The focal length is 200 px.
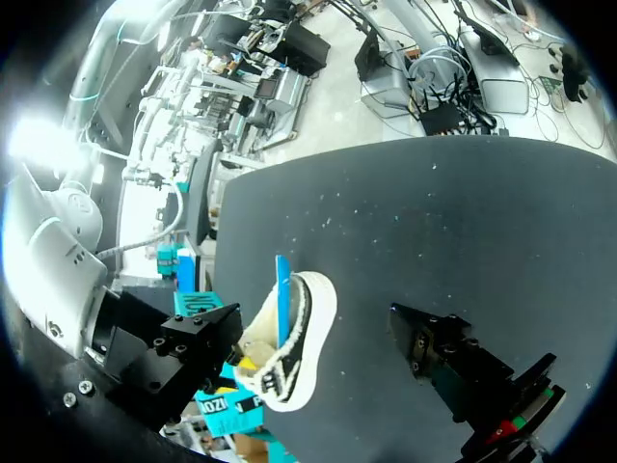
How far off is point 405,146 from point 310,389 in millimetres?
356

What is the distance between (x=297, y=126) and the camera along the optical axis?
5.539 feet

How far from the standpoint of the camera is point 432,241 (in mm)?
164

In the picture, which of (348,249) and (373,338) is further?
(348,249)

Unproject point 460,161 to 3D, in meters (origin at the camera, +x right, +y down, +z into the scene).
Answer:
(0.134, -0.070, 0.143)

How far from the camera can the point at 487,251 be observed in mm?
123

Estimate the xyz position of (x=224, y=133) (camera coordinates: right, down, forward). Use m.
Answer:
(-1.424, -1.634, 2.682)

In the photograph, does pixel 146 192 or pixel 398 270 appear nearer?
pixel 398 270

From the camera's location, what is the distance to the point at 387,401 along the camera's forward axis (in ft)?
0.547

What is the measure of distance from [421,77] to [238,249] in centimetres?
95.3

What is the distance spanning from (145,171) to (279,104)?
129.1 centimetres

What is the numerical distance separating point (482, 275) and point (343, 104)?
1.534 meters

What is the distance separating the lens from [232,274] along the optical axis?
1.700 feet

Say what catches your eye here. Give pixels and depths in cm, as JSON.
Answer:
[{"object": "shoe", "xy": [294, 347], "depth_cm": 20.9}]

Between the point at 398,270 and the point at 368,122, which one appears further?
the point at 368,122

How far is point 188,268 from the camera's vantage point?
1268 mm

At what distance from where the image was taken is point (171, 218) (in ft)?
5.839

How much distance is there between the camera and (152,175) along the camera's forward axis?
1063mm
